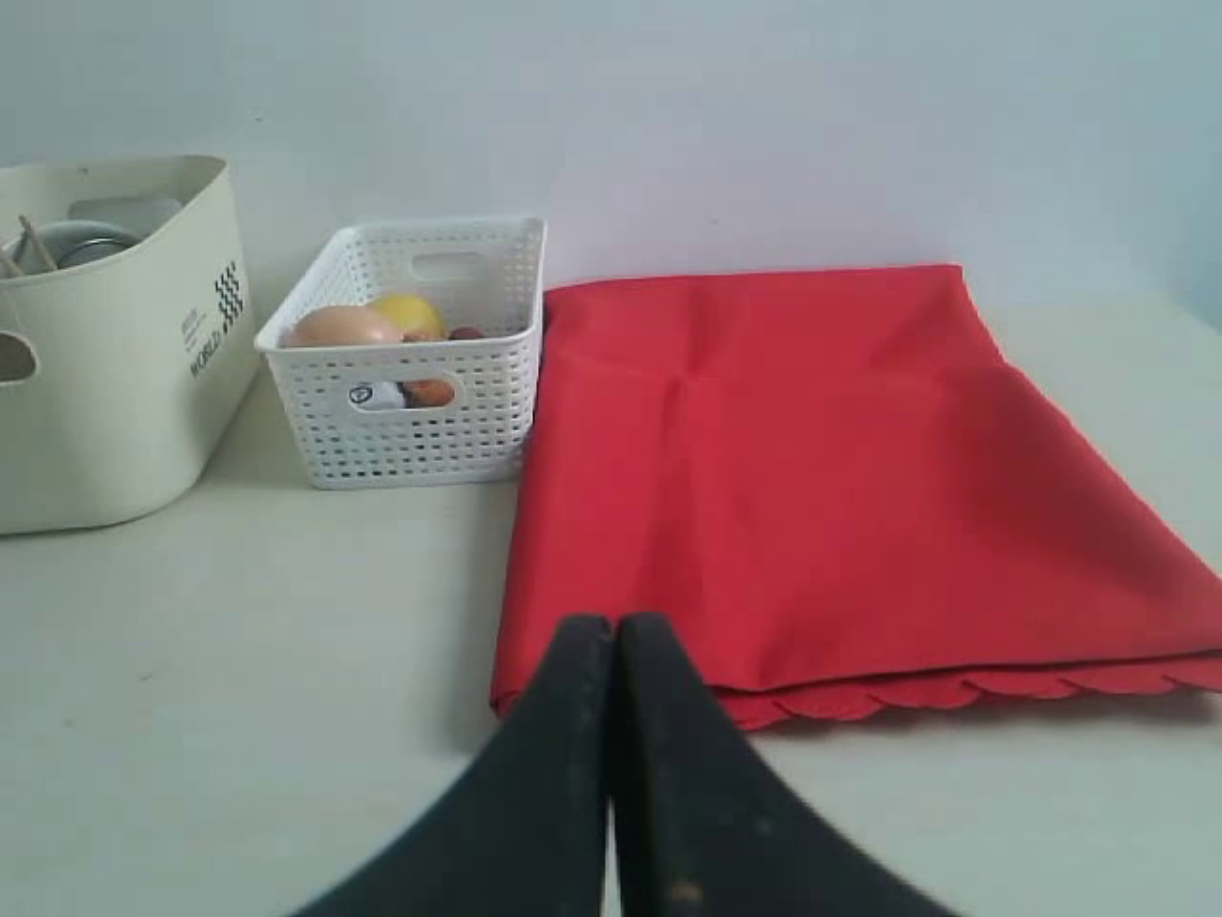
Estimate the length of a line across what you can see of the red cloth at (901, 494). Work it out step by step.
True size ≈ 28.9 cm
Edges: (520, 510), (1128, 485)
Size in the image = √((1128 - 520)² + (510 - 485)²) = 609 px
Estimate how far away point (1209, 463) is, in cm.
50.6
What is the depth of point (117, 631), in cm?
43.4
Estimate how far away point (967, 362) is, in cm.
59.5
